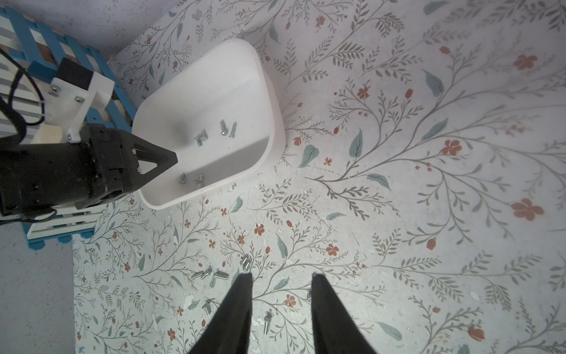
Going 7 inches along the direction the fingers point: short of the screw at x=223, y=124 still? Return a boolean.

true

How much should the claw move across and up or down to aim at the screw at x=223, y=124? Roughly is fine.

Go 4 inches left and 0 inches up.

